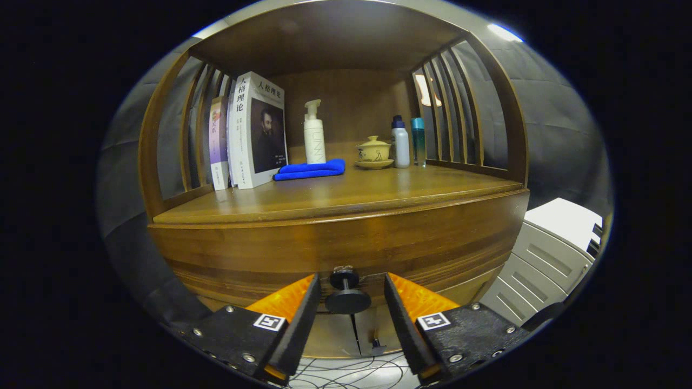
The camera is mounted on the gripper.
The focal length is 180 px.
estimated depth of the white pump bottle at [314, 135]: 352 mm
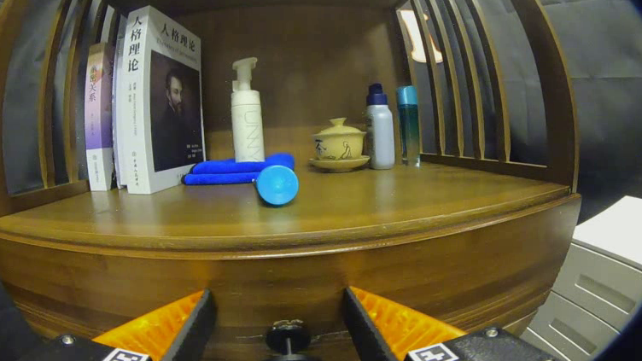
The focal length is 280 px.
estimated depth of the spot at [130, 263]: 124 mm
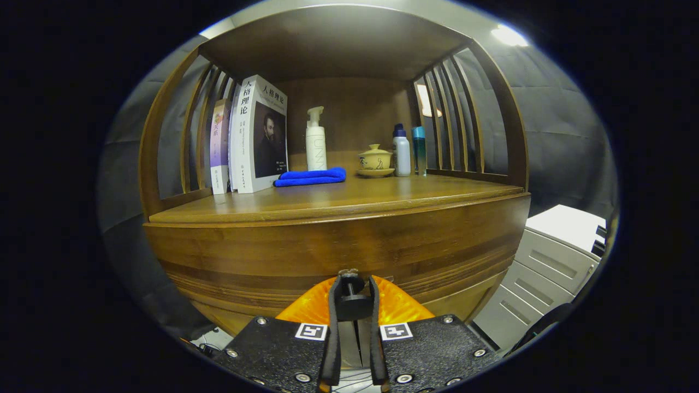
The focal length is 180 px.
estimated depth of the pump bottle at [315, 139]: 358 mm
